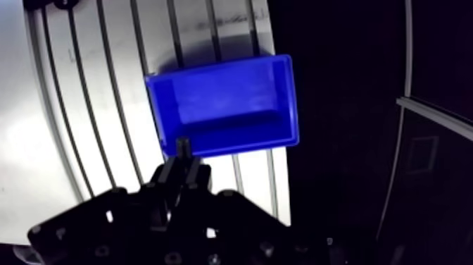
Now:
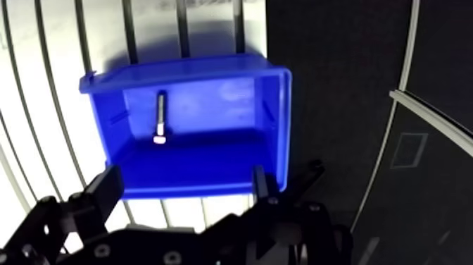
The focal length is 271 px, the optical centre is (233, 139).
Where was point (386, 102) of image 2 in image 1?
[394, 111]
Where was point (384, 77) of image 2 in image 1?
[389, 85]
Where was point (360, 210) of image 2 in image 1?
[382, 219]
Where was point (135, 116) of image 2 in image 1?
[183, 106]
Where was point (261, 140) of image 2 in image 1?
[277, 118]
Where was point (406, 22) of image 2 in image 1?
[403, 31]
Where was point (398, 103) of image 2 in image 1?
[405, 109]
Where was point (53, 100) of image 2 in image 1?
[115, 99]
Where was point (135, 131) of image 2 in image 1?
[183, 119]
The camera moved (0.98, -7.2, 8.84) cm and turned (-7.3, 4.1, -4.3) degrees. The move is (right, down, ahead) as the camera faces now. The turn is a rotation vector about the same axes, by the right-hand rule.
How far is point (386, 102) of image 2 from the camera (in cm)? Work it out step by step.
In image 1: (394, 111)
Lens distortion: too large to triangulate
Depth ≈ 131.4 cm
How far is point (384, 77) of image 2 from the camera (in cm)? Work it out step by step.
In image 1: (389, 85)
Lens distortion: too large to triangulate
Depth ≈ 124.2 cm
